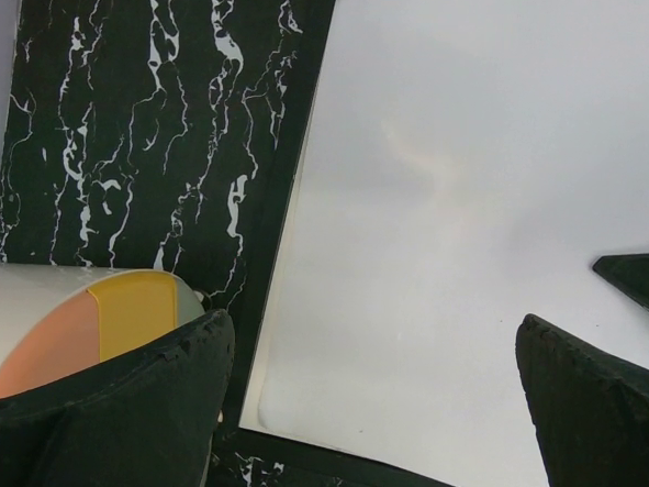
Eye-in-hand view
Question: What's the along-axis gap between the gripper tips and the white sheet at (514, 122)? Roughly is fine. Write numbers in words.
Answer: Ten inches

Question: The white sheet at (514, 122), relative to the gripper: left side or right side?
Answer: Right

